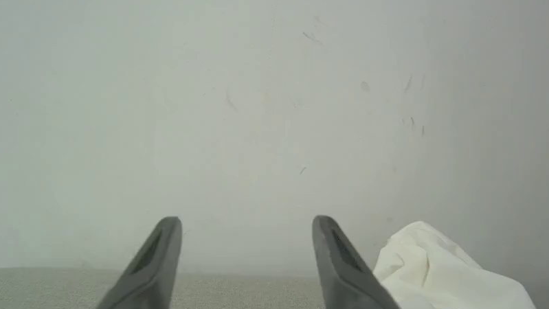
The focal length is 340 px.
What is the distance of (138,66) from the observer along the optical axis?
49.2 cm

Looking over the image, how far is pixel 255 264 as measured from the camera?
590mm

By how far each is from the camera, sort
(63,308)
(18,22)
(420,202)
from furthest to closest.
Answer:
1. (420,202)
2. (18,22)
3. (63,308)

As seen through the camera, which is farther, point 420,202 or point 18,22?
point 420,202

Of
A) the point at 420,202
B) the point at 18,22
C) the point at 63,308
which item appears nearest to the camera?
the point at 63,308

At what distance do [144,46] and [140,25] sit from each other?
0.091ft

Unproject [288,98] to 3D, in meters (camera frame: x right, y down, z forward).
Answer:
(0.020, -0.083, 0.516)

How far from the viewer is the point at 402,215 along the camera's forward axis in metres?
0.58

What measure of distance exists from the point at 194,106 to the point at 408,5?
335 mm

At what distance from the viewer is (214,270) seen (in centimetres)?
58.8

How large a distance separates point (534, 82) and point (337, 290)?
0.59 m

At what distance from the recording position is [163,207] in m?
0.56

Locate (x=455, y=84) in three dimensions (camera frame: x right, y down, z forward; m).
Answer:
(0.269, -0.104, 0.518)

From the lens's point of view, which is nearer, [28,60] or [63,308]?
[63,308]

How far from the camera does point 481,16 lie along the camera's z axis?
19.31 inches

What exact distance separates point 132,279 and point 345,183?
1.664ft

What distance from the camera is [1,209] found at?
540 millimetres

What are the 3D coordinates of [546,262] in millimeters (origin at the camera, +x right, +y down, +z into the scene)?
(497, 198, 611)

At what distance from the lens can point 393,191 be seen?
1.852 ft

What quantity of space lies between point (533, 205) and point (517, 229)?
48 millimetres

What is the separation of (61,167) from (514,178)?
0.74 meters

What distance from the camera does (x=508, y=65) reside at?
0.51 metres
